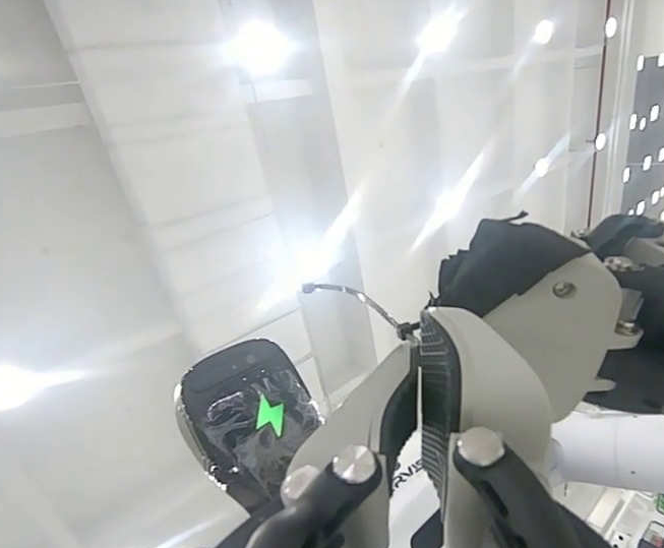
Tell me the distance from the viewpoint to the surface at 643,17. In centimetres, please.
518.6

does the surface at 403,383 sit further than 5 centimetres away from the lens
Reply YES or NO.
YES

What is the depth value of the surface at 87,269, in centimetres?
262.8

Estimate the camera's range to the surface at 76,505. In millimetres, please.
2773

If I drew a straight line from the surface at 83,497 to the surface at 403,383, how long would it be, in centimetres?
332.3

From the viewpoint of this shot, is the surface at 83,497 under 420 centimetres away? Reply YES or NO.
YES

